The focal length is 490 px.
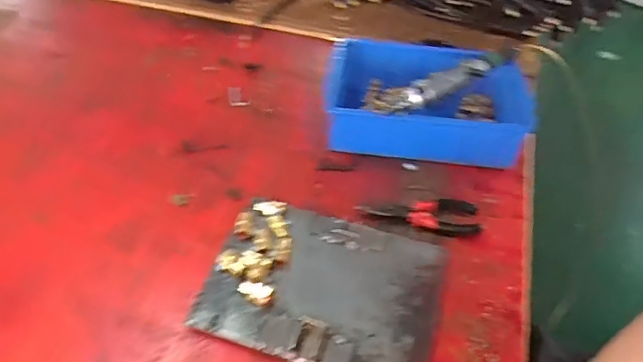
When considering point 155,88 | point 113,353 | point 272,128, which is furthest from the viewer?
point 155,88

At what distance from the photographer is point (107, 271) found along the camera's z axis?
1.887 ft

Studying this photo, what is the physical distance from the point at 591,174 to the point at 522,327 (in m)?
1.852

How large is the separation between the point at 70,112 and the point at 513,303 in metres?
0.793

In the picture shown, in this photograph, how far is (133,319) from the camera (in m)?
0.537

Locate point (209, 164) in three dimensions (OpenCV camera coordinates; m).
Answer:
(-0.163, -0.024, 0.714)

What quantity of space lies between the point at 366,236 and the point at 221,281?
7.06 inches

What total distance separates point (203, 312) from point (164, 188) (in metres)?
0.226

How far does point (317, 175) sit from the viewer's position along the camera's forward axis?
0.698m

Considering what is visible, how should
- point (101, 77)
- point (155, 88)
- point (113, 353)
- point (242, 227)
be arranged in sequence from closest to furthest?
point (113, 353) → point (242, 227) → point (155, 88) → point (101, 77)

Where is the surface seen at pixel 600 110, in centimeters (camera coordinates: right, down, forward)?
(110.0, -27.8, 192.8)

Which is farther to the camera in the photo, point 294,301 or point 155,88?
point 155,88

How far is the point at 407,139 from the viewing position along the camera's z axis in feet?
2.294

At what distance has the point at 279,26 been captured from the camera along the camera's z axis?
999 mm

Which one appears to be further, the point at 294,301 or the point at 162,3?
the point at 162,3

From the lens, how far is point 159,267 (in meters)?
0.587

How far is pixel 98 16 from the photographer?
103.9 cm

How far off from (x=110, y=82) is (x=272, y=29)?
0.332 meters

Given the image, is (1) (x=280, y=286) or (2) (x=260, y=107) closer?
(1) (x=280, y=286)

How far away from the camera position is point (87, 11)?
105.6 centimetres

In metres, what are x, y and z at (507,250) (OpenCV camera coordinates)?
(0.235, 0.087, 0.617)

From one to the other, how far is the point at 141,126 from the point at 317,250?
0.388 metres

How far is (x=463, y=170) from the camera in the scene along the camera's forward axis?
0.721 metres
